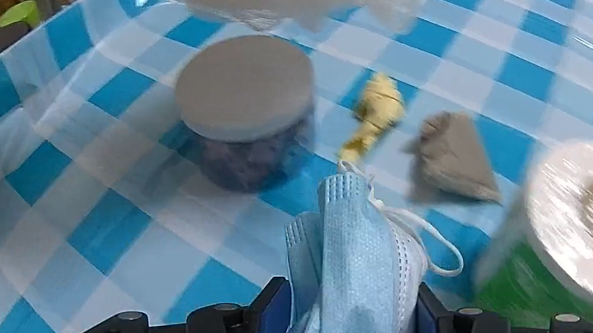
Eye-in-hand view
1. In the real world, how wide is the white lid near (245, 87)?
9.2 cm
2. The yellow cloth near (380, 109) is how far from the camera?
33.7 cm
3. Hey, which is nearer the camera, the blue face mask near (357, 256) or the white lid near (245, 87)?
the blue face mask
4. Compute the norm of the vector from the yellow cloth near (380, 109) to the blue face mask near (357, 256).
21.9 cm
